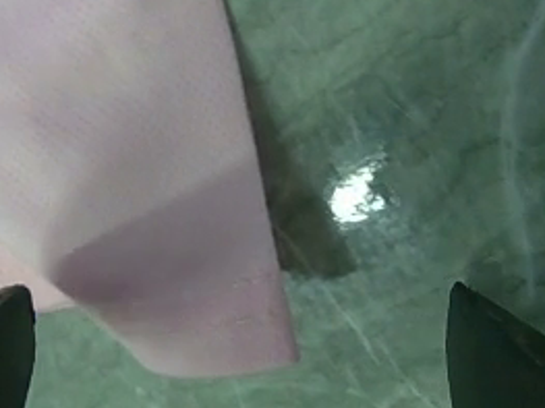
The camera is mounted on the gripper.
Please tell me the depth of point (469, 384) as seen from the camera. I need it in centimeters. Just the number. 13.1
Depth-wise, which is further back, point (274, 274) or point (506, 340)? point (274, 274)
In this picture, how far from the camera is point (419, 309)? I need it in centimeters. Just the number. 15.6
